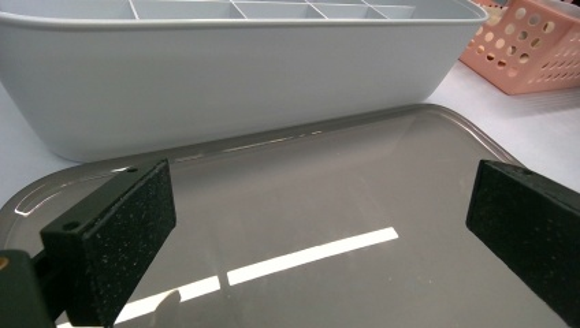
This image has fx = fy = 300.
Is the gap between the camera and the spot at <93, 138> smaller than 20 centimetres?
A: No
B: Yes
B: Yes
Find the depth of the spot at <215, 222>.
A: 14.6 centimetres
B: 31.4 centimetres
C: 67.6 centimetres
A: 14.6 centimetres
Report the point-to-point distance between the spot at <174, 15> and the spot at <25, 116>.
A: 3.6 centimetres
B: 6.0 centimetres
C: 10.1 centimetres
C: 10.1 centimetres
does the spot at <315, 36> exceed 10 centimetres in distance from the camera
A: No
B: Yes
B: Yes
